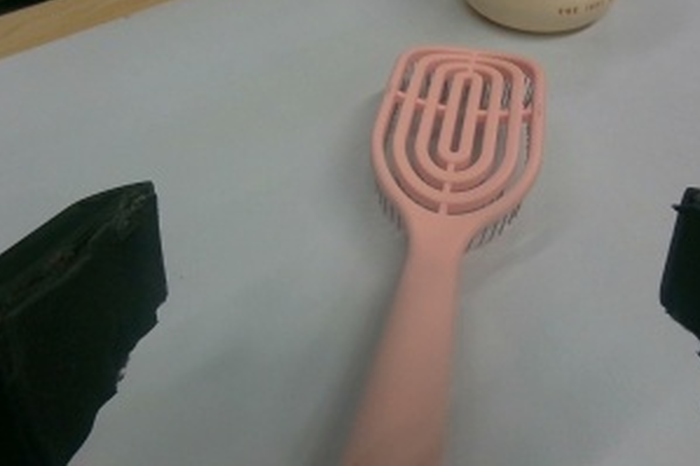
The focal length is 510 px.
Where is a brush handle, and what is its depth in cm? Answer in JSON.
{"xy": [401, 422], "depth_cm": 14.7}
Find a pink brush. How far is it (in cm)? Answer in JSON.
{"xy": [460, 120], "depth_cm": 23.7}
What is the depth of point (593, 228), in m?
0.229
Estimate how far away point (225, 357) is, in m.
0.196
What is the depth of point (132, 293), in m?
0.075
